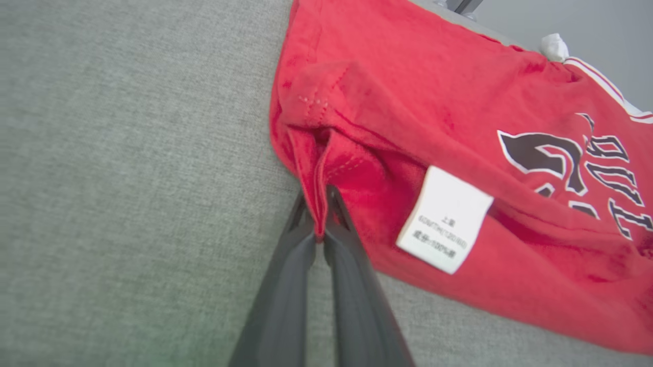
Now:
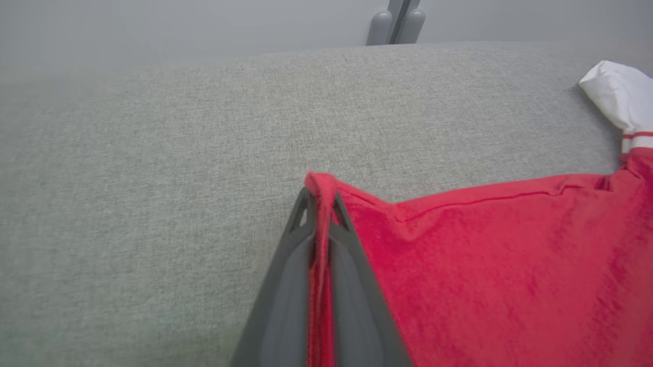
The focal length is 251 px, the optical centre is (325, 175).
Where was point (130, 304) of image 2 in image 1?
[163, 51]
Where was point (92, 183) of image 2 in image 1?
out of view
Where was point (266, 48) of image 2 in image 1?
out of view
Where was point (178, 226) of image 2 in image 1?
[225, 21]
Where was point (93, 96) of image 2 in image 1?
out of view
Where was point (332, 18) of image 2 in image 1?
out of view
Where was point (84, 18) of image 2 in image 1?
out of view
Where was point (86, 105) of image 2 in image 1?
out of view
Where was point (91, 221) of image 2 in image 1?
out of view
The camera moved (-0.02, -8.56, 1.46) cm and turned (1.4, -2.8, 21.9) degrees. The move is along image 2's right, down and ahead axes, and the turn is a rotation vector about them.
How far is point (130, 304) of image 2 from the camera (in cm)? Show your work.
In image 1: (163, 51)
Lens distortion: too large to triangulate
Depth by eye ~ 11.2 cm
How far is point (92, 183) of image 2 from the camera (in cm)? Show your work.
In image 1: out of view, so can't triangulate
Depth by eye ~ 14.2 cm
